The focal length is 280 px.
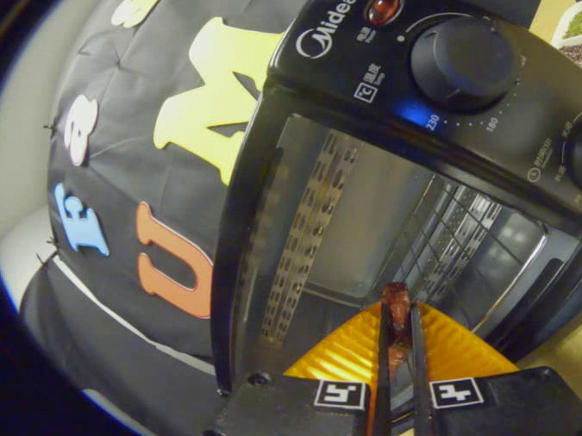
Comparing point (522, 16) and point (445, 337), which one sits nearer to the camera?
point (445, 337)

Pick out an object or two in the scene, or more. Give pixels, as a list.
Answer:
- oven [393,165]
- rack [458,234]

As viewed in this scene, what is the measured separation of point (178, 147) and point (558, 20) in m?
0.725

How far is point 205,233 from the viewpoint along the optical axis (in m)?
0.601

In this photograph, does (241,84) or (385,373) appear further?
(241,84)

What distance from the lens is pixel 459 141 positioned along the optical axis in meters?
0.069

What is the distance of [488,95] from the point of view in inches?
2.12

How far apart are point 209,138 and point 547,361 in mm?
620

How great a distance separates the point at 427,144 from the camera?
0.078 metres

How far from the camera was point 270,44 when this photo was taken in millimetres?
437

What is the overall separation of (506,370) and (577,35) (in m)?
0.312

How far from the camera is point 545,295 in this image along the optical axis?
0.088m

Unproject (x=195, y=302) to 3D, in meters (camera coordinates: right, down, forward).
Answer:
(-0.279, 0.253, 0.679)

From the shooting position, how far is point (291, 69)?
0.248 ft

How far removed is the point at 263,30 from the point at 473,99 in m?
0.549

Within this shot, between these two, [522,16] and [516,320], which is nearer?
[516,320]

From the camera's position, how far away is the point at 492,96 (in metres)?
0.055

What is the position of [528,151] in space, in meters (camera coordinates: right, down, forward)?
(0.073, -0.024, 0.062)
